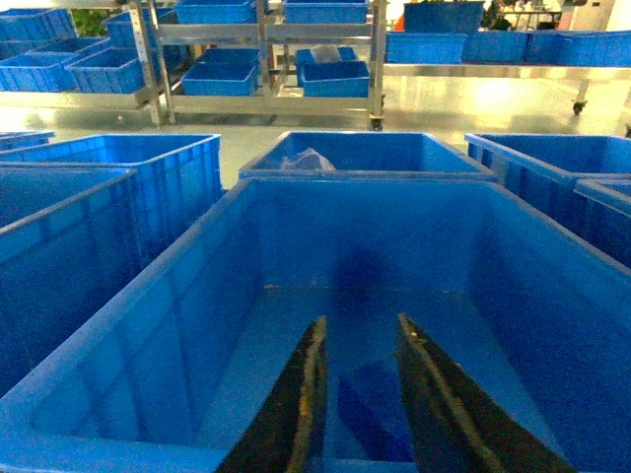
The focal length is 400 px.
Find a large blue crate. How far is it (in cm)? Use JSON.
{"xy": [408, 155], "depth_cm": 94.0}
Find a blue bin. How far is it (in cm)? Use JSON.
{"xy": [69, 226], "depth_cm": 41.3}
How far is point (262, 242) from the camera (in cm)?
53.4
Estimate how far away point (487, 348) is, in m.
0.44
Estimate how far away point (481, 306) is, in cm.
49.1
